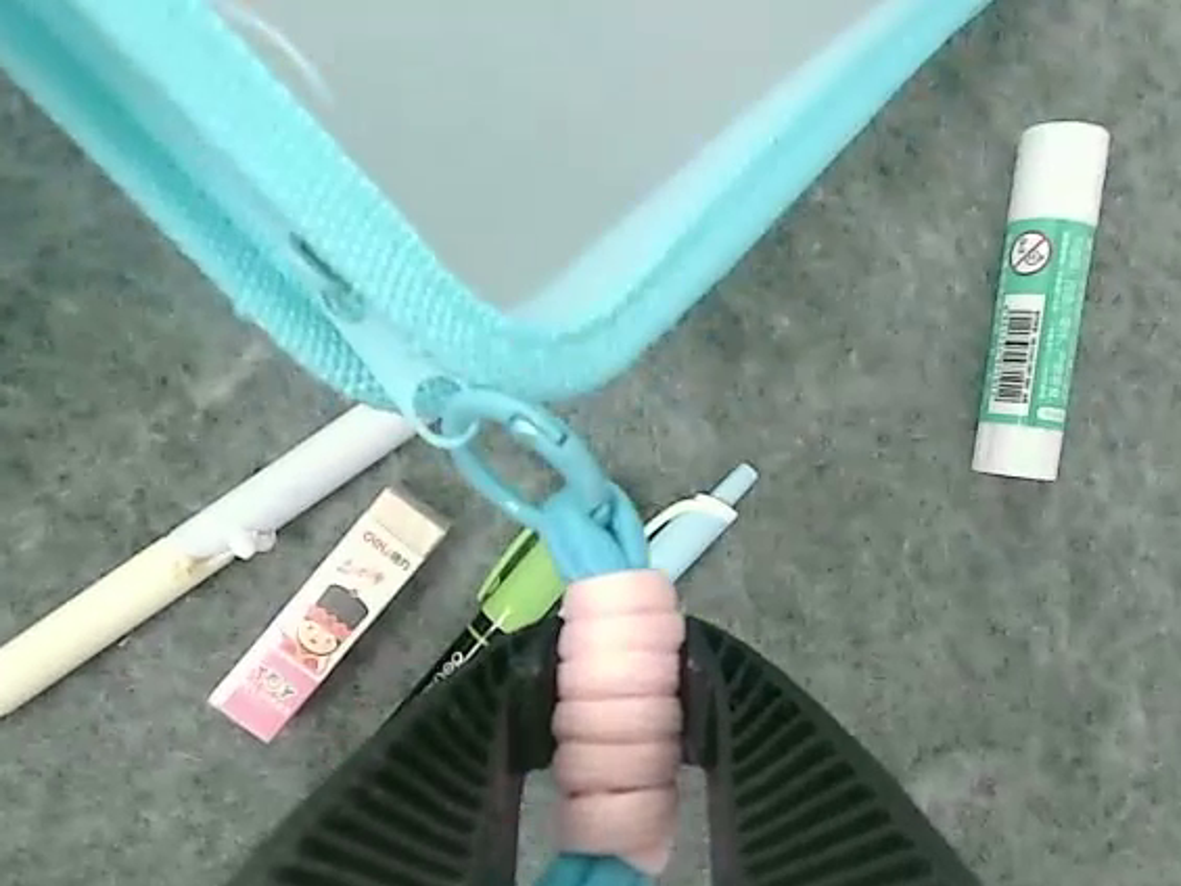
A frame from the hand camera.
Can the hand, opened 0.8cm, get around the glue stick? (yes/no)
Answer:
no
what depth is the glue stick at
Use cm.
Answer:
22cm
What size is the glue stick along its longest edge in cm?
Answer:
8cm
